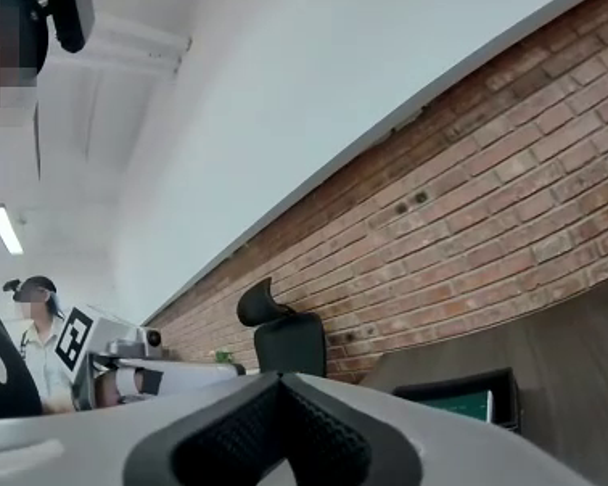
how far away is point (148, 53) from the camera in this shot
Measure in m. Point (148, 53) sits about 1.137 meters away.
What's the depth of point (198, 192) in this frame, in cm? 125.8 centimeters from the camera.
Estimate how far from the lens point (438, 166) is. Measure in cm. Approximately 66.9 centimeters.
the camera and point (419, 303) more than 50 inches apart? no
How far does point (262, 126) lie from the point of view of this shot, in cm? It's 90.9 centimeters away.
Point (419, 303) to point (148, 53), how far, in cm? approx 194.9 centimeters
